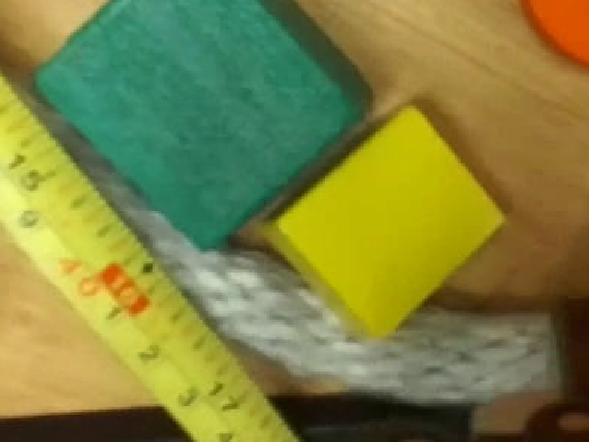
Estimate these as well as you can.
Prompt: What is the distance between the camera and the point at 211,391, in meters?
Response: ~0.202 m

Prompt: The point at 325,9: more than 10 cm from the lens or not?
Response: yes

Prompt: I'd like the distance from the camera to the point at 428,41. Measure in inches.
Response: ~8.1 in

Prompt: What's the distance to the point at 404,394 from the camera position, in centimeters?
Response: ~21.2 cm

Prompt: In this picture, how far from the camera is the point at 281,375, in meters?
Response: ~0.227 m

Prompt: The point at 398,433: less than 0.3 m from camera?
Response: yes

